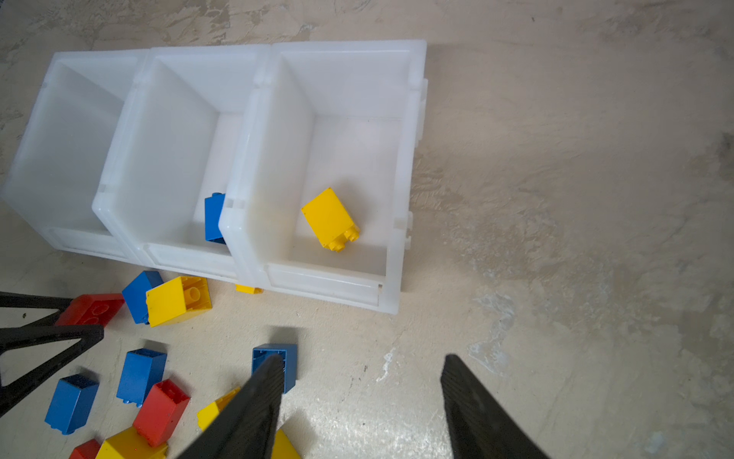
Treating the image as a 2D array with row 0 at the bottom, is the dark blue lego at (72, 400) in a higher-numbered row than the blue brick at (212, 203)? No
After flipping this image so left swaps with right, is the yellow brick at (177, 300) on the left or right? Right
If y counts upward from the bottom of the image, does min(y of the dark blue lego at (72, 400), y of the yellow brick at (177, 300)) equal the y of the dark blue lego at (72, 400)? Yes
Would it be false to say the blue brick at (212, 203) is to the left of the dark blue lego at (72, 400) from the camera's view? Yes
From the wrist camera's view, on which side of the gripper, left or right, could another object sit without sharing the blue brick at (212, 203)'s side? Right
